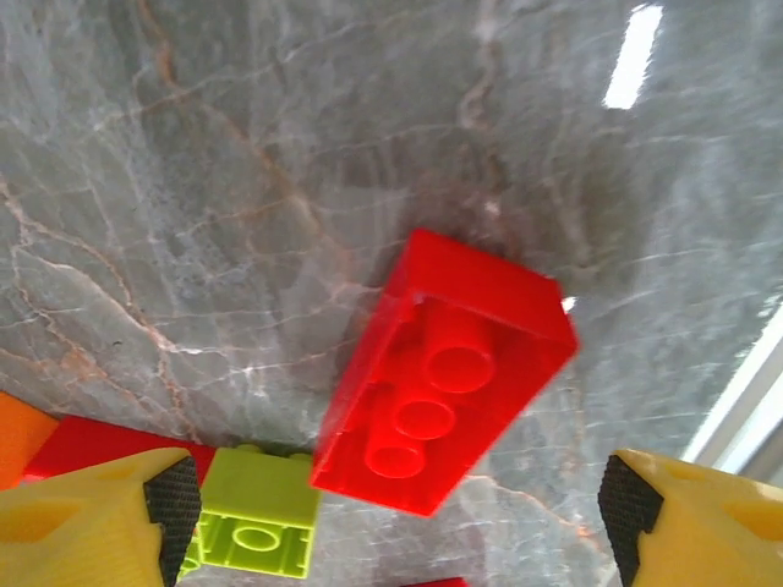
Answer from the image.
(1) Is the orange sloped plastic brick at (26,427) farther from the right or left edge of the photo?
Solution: right
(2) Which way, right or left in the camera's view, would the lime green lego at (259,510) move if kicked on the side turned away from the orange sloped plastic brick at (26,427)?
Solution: left
